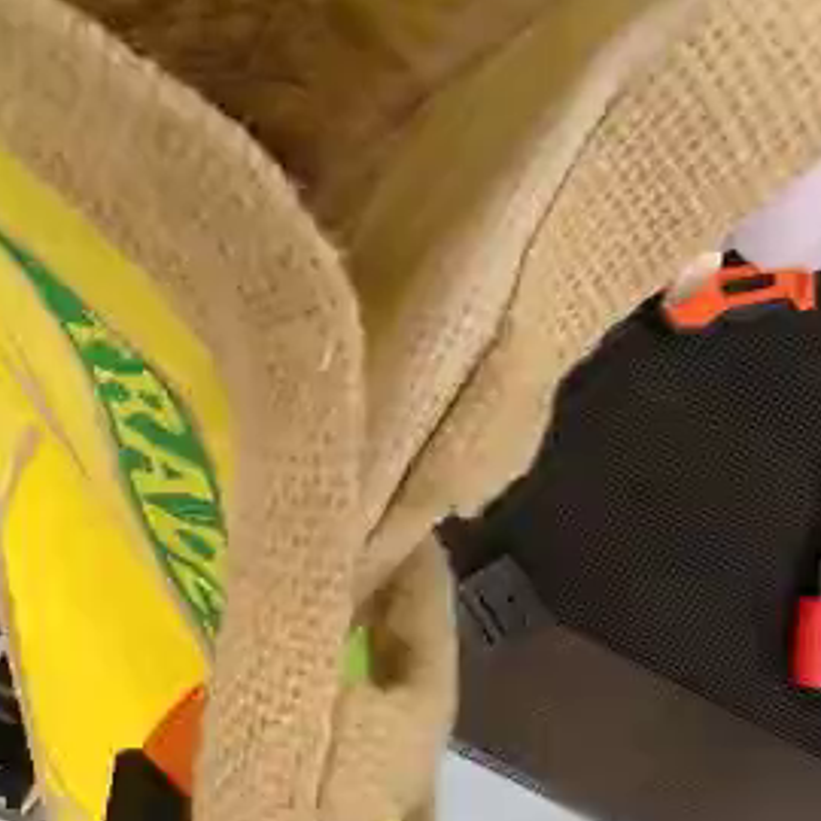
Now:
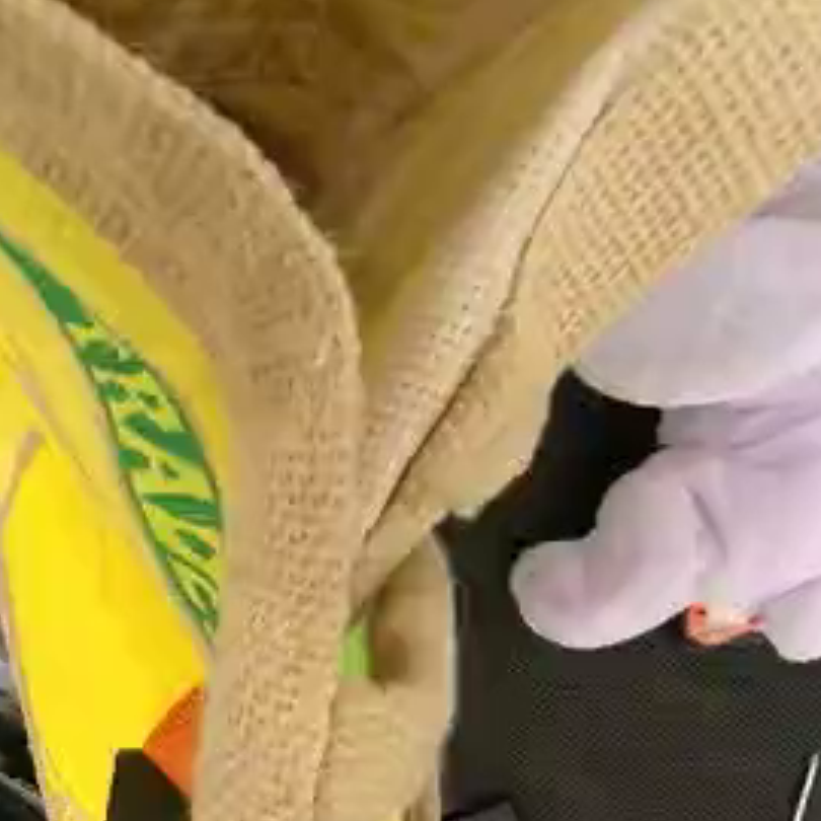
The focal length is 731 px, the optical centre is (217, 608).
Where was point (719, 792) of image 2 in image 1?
[737, 501]
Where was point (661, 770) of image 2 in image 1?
[668, 488]
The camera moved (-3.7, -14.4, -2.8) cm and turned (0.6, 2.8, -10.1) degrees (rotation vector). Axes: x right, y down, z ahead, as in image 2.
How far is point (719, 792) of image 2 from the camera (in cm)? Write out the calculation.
Match in image 1: (737, 501)
Lens distortion: small
With the camera's turn undone = (737, 501) rotated by (-0.6, -2.8, 10.1) degrees = (694, 599)
Shift in y = 599 - 792 = -193 px
Pixels from centre = 599 - 608 = -9 px
Depth = (focal length * move down - pixels from centre * move ahead) / shift = (731 * (-14.4) - (-9) * (-2.8)) / (-193) = (-10526.4 - 25.2) / (-193) = -10551.6 / (-193) = 54.7 cm
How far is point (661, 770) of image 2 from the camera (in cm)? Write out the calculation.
Match in image 1: (668, 488)
Lens distortion: small
With the camera's turn undone = (668, 488) rotated by (-0.6, -2.8, 10.1) degrees = (633, 575)
Shift in y = 575 - 770 = -195 px
Pixels from centre = 575 - 608 = -33 px
Depth = (focal length * move down - pixels from centre * move ahead) / shift = (731 * (-14.4) - (-33) * (-2.8)) / (-195) = (-10526.4 - 92.4) / (-195) = -10618.8 / (-195) = 54.5 cm
